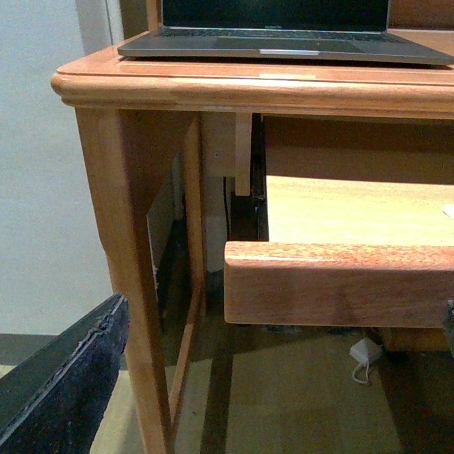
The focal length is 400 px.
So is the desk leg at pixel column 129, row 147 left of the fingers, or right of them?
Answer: left
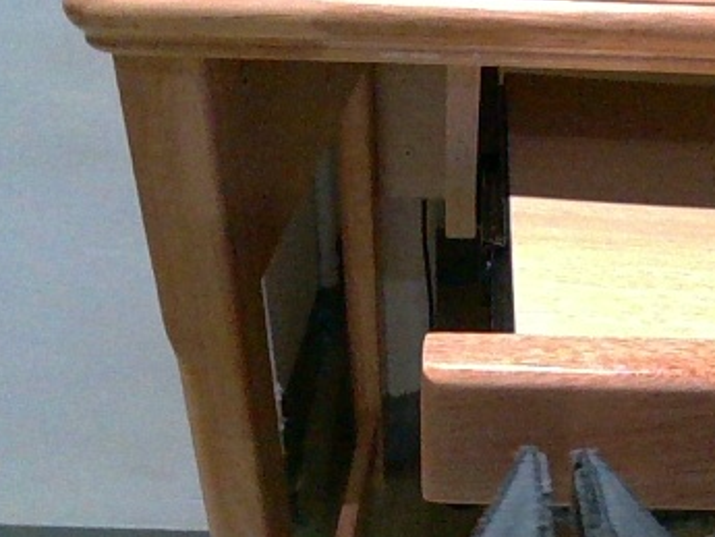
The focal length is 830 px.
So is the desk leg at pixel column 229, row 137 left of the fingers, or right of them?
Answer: left
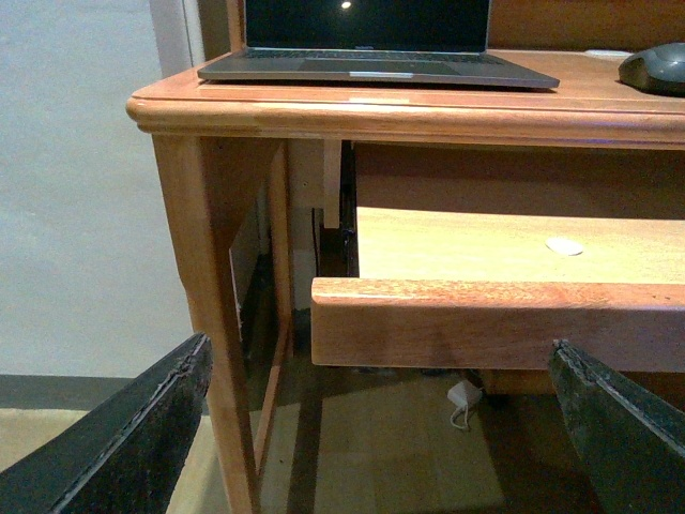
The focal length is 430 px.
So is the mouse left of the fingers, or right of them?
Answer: right
